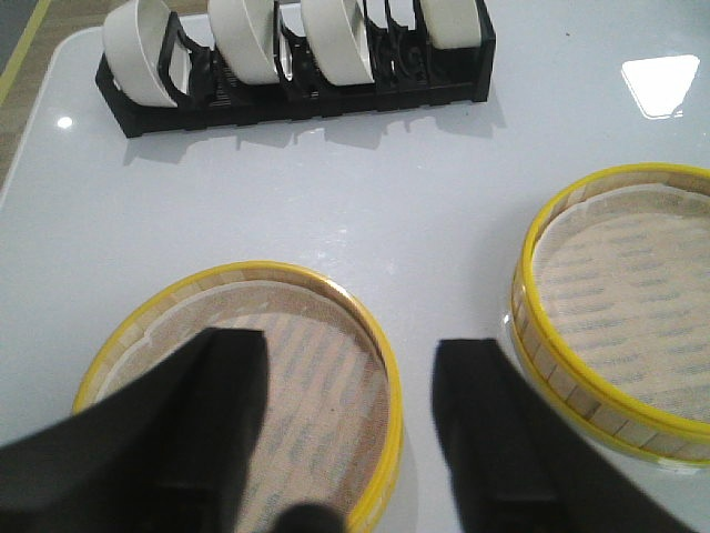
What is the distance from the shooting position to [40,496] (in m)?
0.06

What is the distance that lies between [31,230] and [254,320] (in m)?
0.27

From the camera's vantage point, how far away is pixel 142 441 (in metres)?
0.07

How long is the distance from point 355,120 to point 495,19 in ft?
0.79

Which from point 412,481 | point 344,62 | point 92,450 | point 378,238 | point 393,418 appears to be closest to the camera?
point 92,450

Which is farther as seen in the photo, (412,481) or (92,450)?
(412,481)

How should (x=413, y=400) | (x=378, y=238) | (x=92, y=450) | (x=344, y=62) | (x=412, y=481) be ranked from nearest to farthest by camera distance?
(x=92, y=450)
(x=412, y=481)
(x=413, y=400)
(x=378, y=238)
(x=344, y=62)

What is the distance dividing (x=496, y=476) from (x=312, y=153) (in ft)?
1.69

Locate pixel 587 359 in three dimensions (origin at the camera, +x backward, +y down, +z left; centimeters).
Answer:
(-38.8, 8.3, -16.4)

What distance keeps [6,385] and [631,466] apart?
480 millimetres

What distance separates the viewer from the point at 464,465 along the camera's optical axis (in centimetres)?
8.8

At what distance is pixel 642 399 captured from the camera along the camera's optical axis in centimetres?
36.9

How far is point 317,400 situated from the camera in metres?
0.41

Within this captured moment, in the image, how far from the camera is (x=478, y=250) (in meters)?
0.49

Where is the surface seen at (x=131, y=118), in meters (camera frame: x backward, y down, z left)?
(-0.589, -0.133, 0.241)

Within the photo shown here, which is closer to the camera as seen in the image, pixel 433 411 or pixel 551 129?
pixel 433 411

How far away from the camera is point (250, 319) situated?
0.44 meters

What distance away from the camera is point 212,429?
0.09m

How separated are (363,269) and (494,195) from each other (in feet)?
0.48

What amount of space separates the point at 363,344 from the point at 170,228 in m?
0.24

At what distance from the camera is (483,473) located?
0.08 m

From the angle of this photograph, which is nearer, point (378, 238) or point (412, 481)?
point (412, 481)

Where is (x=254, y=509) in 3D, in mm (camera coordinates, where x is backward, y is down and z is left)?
(-382, 186, 71)
